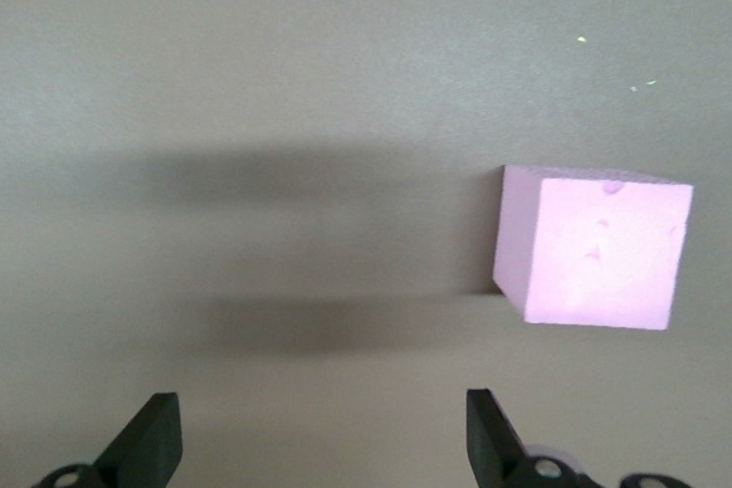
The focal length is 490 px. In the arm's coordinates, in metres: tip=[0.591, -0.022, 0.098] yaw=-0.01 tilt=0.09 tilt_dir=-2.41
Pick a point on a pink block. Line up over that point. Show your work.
Pink block: pixel (589, 245)
Spot straight below the gripper: (346, 295)
Error right in the picture ≈ 0.106 m
Error up in the picture ≈ 0.041 m
Picture right, in the arm's axes = (cos(yaw), sin(yaw)) = (cos(-0.01), sin(-0.01)) = (1.000, -0.010)
Picture up, in the arm's axes = (-sin(yaw), cos(yaw)) = (0.010, 1.000)
Move = error right × picture right + error up × picture up = 0.106 × (1.000, -0.010) + 0.041 × (0.010, 1.000) = (0.106, 0.040) m
New position = tip + move = (0.591, -0.022) + (0.106, 0.040) = (0.697, 0.018) m
Length of the move = √(0.106² + 0.040²) = 0.113 m
Lined up before moving (within 0.02 m)? 0.113 ≥ 0.02, so no
